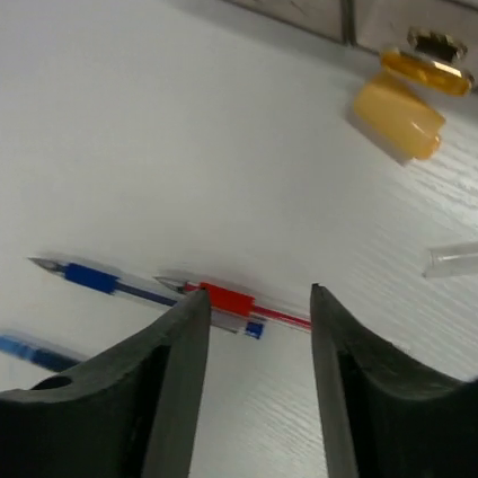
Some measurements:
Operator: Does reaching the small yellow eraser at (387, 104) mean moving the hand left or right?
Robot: right
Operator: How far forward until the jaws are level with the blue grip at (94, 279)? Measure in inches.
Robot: 2.2in
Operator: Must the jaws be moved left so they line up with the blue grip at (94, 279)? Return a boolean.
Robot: true
